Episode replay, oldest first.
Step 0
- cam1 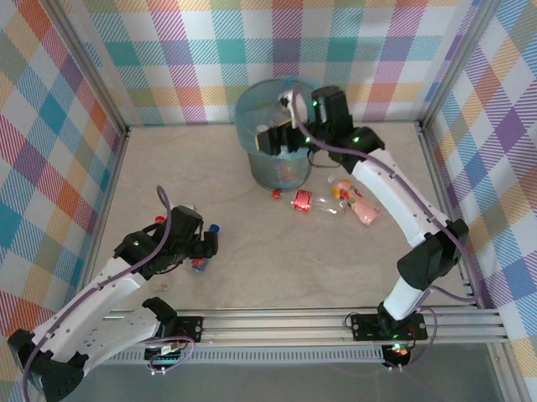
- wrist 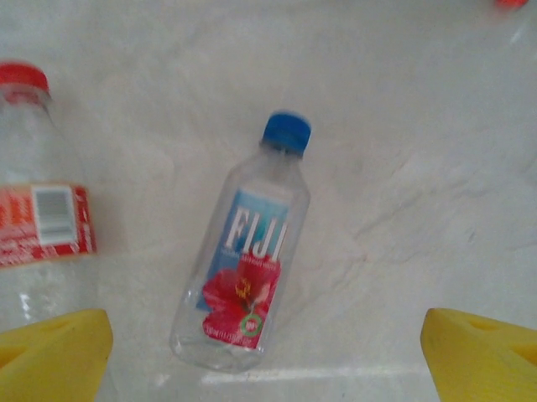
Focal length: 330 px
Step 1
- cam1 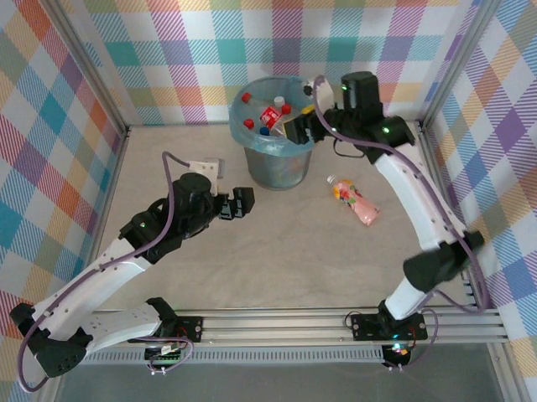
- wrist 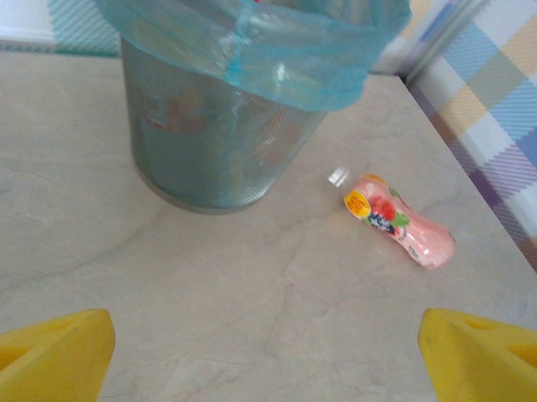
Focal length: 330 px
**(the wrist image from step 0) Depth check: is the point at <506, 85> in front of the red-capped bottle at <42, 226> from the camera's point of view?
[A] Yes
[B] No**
B

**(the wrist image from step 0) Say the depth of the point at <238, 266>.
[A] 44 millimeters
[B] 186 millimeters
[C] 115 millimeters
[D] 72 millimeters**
B

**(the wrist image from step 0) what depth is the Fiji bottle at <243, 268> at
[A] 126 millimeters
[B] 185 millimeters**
B

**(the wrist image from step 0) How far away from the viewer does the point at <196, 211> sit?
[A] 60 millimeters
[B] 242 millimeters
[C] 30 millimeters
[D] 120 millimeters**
B

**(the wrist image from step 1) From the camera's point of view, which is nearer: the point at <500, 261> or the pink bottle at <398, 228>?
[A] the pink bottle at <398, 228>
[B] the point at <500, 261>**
A

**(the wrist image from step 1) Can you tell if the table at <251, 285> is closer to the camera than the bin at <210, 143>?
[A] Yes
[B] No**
B

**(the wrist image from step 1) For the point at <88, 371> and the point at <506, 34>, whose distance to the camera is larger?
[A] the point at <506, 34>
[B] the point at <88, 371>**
A

